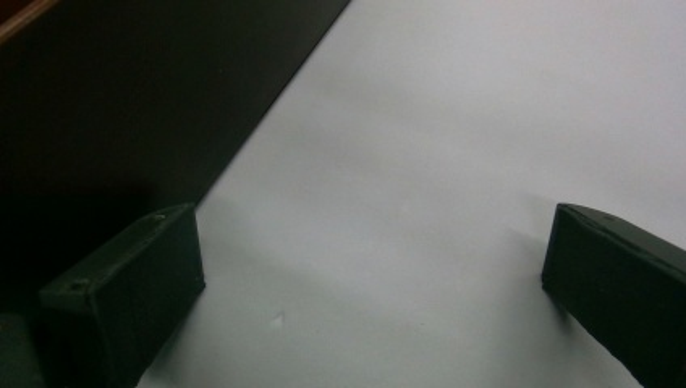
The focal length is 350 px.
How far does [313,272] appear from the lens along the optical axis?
11.8 cm

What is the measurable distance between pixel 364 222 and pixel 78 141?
85mm

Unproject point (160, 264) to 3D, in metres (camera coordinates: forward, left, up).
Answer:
(0.070, 0.036, -0.014)

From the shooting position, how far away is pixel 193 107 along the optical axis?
0.345 feet

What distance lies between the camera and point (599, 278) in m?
0.077

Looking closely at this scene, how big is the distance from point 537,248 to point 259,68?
11.7 centimetres

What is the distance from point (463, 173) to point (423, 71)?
52mm

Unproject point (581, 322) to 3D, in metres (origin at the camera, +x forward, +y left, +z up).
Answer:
(0.083, -0.057, -0.031)

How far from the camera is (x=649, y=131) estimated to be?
0.139 m

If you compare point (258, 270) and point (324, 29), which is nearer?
point (258, 270)

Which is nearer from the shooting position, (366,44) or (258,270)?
(258,270)

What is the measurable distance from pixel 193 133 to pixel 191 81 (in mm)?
16

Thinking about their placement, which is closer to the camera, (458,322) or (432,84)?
(458,322)

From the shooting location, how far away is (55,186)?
73 millimetres

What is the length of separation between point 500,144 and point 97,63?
13.1cm

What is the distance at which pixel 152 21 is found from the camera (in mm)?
82

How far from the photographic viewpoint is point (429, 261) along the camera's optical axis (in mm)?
119

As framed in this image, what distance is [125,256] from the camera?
60 mm

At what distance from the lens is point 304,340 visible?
110 mm

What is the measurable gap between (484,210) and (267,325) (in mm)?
84

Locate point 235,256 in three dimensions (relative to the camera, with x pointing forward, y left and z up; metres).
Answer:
(0.121, 0.037, -0.022)
